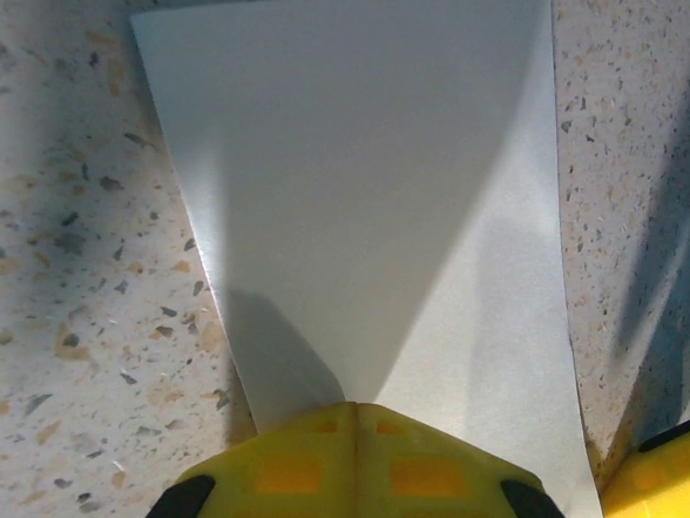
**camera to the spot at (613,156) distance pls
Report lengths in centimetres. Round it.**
14

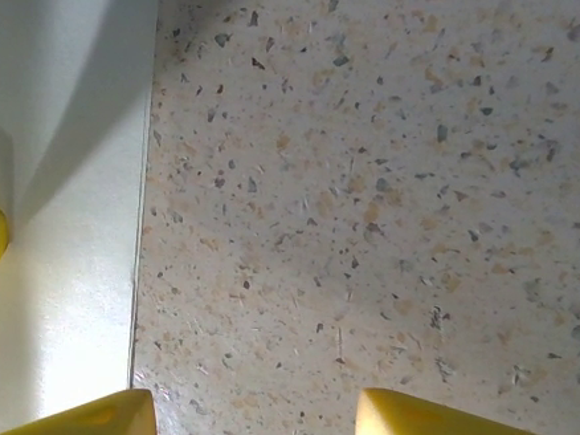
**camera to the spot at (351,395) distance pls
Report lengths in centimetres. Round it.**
12

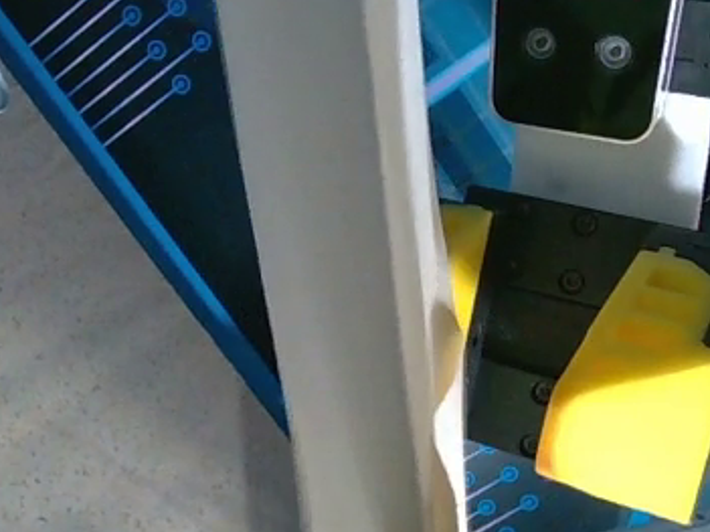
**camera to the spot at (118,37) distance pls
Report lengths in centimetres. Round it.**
73

